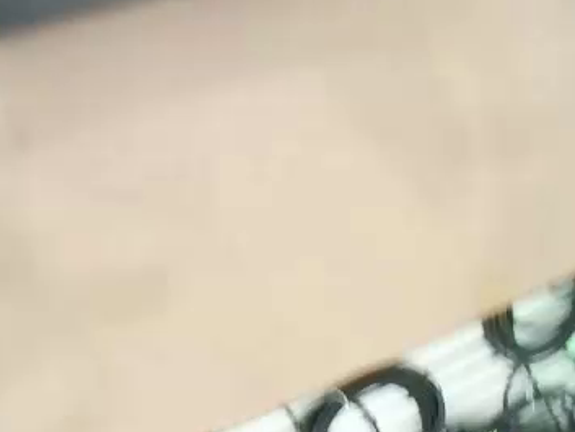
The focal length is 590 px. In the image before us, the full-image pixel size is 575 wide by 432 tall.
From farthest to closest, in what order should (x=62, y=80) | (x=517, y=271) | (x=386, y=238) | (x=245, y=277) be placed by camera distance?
(x=517, y=271)
(x=386, y=238)
(x=245, y=277)
(x=62, y=80)

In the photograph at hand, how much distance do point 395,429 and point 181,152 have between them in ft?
1.42

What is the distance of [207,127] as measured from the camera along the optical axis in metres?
0.38

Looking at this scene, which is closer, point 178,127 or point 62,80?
point 62,80

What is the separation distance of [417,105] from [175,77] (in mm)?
176

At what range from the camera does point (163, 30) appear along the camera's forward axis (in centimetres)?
35.9

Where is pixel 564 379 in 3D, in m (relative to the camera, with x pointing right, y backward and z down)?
(0.379, -0.720, 0.214)

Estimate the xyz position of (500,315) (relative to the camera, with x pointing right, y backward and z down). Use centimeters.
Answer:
(25.1, -65.3, 11.2)

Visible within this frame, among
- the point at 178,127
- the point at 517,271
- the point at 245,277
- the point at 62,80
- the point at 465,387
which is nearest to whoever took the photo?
the point at 62,80

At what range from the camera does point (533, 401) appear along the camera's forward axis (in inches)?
27.43

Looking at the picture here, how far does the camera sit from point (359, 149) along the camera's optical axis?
414mm

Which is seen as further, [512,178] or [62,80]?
[512,178]

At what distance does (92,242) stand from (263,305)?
0.13 meters

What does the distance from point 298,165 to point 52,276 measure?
179mm

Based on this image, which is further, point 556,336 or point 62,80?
point 556,336

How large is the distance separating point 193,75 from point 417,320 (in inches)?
9.89

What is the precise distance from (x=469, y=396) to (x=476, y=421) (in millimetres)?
40

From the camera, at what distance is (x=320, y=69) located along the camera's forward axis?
396 mm

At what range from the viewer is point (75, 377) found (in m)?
0.37

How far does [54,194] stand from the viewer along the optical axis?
1.155 feet

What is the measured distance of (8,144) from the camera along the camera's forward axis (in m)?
0.34

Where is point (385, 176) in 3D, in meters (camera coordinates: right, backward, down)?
(0.070, -0.423, -0.029)

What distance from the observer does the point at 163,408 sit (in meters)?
0.40
